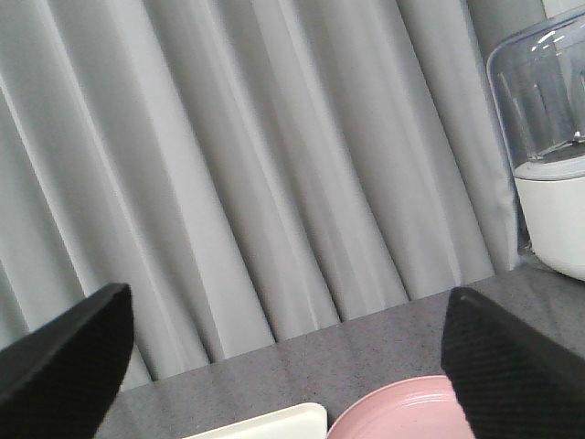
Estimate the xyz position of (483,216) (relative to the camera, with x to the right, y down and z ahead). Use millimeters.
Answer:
(336, 18, 794)

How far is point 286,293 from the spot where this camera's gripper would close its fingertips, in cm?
73.2

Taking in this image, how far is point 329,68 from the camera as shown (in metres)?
0.764

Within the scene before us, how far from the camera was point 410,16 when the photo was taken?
29.58 inches

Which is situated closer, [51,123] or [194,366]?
[51,123]

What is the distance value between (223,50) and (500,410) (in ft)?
2.405

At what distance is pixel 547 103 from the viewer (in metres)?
0.730

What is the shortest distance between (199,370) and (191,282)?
0.164 metres

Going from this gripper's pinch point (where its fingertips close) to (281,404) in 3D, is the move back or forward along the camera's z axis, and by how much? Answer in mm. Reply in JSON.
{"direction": "forward", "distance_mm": 505}

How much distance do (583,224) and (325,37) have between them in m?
0.469

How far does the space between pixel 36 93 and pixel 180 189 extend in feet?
0.975

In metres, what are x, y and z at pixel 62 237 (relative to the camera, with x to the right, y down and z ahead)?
(-0.409, 0.056, 0.821)

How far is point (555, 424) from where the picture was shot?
0.075 m

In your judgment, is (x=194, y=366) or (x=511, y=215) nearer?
(x=511, y=215)

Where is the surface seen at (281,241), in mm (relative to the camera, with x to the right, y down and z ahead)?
(-18, 65, 821)

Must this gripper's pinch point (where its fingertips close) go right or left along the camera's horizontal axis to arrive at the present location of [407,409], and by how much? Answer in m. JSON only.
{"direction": "right", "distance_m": 0.128}

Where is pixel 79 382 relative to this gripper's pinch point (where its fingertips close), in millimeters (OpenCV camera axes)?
(-42, 5, -29)

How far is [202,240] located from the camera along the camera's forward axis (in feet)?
2.679

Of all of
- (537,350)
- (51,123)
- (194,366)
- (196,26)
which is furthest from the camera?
(194,366)

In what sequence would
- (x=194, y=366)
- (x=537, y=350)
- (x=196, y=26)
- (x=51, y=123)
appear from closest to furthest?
1. (x=537, y=350)
2. (x=196, y=26)
3. (x=51, y=123)
4. (x=194, y=366)

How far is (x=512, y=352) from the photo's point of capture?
0.089 m

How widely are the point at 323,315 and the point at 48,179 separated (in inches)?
21.44

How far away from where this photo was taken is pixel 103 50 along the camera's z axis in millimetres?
778

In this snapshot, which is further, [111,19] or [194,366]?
[194,366]

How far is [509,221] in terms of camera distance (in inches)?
30.74

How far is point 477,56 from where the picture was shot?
0.737 m

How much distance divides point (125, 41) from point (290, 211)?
0.399m
